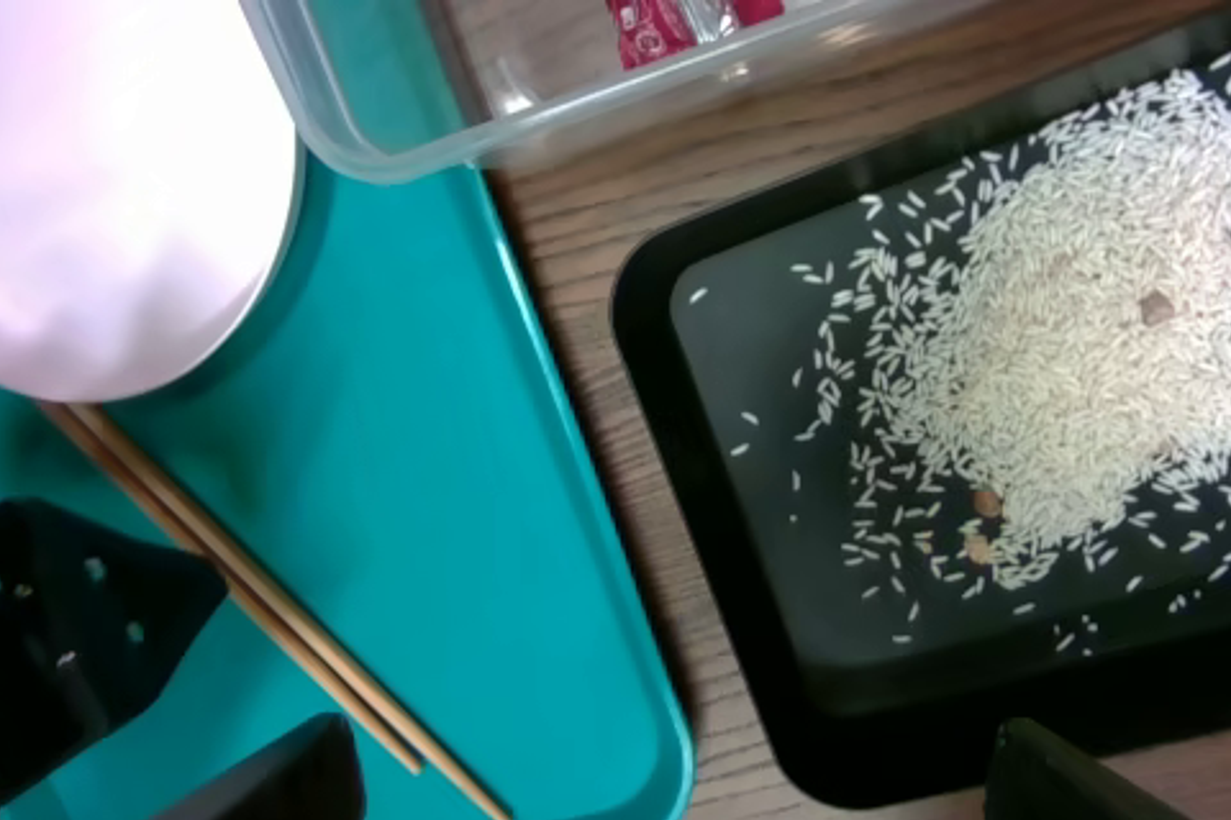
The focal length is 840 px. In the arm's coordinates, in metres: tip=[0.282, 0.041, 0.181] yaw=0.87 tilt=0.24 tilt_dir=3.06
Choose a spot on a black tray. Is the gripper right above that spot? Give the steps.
Black tray: pixel (886, 708)
Where the gripper would land: (752, 431)
Error right in the picture ≈ 0.049 m
Error up in the picture ≈ -0.096 m
Picture right, in the arm's axes = (cos(yaw), sin(yaw)) = (cos(0.87), sin(0.87)) = (0.645, 0.764)
Picture up, in the arm's axes = (-sin(yaw), cos(yaw)) = (-0.764, 0.645)
Move = error right × picture right + error up × picture up = 0.049 × (0.645, 0.764) + (-0.096) × (-0.764, 0.645) = (0.105, -0.024) m
New position = tip + move = (0.282, 0.041) + (0.105, -0.024) = (0.387, 0.017) m
Distance to move = √(0.105² + (-0.024)²) = 0.108 m
Lined up (within 0.02 m)? 0.108 ≥ 0.02, so no
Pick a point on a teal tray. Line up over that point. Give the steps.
Teal tray: pixel (365, 434)
Where the gripper would land: (752, 431)
Error right in the picture ≈ -0.138 m
Error up in the picture ≈ -0.005 m
Picture right, in the arm's axes = (cos(yaw), sin(yaw)) = (cos(0.87), sin(0.87)) = (0.645, 0.764)
Picture up, in the arm's axes = (-sin(yaw), cos(yaw)) = (-0.764, 0.645)
Move = error right × picture right + error up × picture up = -0.138 × (0.645, 0.764) + (-0.005) × (-0.764, 0.645) = (-0.085, -0.109) m
New position = tip + move = (0.282, 0.041) + (-0.085, -0.109) = (0.197, -0.068) m
Distance to move = √((-0.085)² + (-0.109)²) = 0.138 m
Lined up before moving (within 0.02 m)? 0.138 ≥ 0.02, so no
